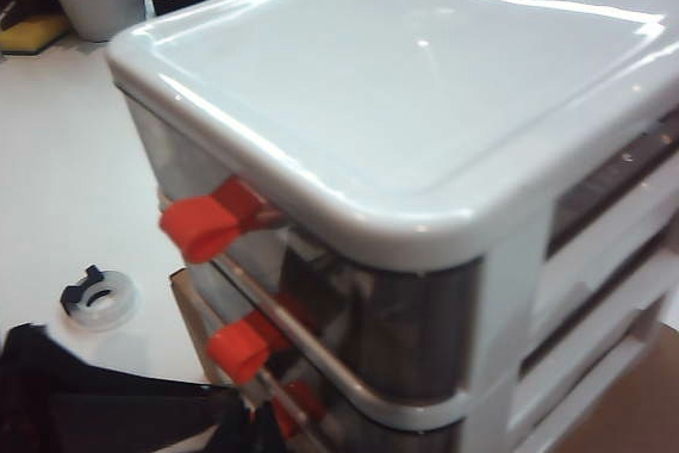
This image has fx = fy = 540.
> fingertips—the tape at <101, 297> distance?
Around 14.5 inches, I'd say.
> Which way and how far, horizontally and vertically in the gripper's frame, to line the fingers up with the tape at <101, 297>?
Move 6.2 inches left and 7.9 inches down.
